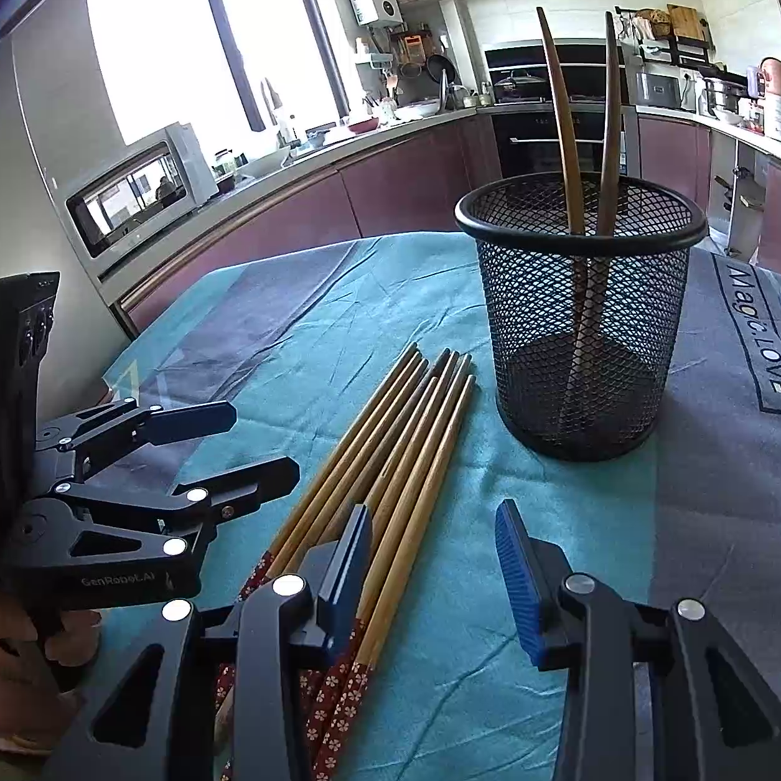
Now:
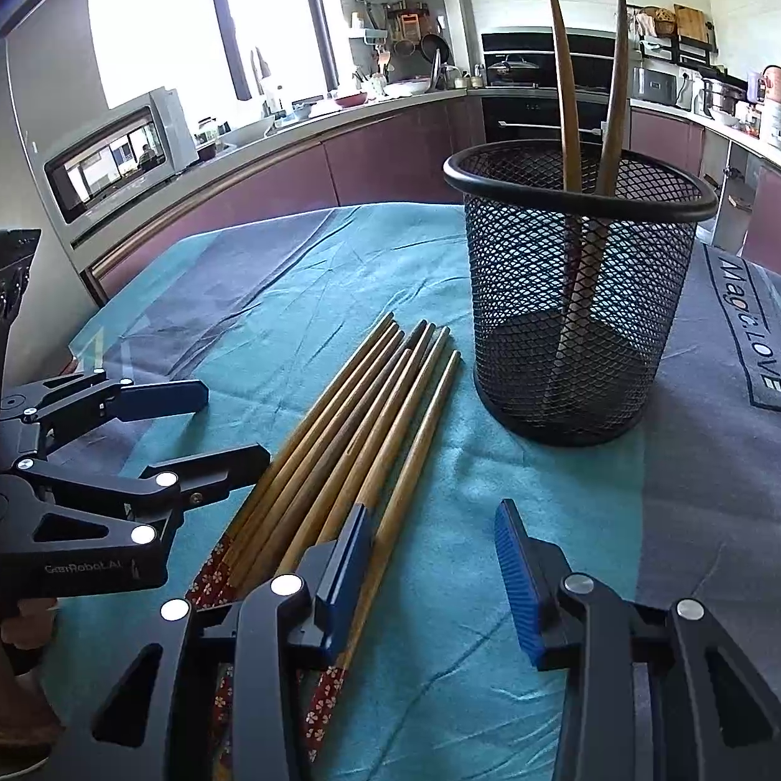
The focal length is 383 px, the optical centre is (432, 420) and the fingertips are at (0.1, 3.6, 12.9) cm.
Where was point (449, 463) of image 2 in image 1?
[475, 481]
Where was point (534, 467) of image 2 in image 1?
[553, 482]
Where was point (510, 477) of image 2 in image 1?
[531, 492]
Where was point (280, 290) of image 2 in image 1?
[310, 323]
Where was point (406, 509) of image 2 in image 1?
[427, 523]
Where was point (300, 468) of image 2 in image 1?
[336, 491]
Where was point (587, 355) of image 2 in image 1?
[598, 375]
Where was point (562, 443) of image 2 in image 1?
[578, 458]
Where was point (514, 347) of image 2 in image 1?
[529, 373]
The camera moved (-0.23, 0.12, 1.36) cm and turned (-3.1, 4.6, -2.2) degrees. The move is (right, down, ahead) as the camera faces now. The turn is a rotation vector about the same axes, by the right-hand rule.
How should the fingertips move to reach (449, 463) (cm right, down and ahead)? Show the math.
In image 1: (475, 481)
Lens distortion: small
Corrected for the turn = (475, 481) rotated by (3.1, -4.6, 2.2) degrees = (442, 461)
Parallax in x = 442 - 449 = -7 px, too small to triangulate
Depth by eye ≈ 14.5 cm
Right of the camera = (x - centre x) · depth / focal length = (449 - 432) · 14.5 / 383 = 0.6 cm
Down from the camera = (y - centre y) · depth / focal length = (463 - 420) · 14.5 / 383 = 1.6 cm
From the fingertips = (right, down, depth) - fingertips = (0.6, 1.6, 14.5) - (0.1, 3.6, 12.9) = (0.5, -2.0, 1.6) cm
Between the fingers? no
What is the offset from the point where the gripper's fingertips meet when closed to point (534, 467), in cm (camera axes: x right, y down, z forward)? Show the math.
In image 1: (553, 482)
Lens distortion: too large to triangulate
Depth by eye ≈ 13.9 cm
Right of the camera = (x - centre x) · depth / focal length = (534 - 432) · 13.9 / 383 = 3.7 cm
Down from the camera = (y - centre y) · depth / focal length = (467 - 420) · 13.9 / 383 = 1.7 cm
From the fingertips = (right, down, depth) - fingertips = (3.7, 1.7, 13.9) - (0.1, 3.6, 12.9) = (3.6, -1.9, 1.0) cm
Between the fingers? maybe
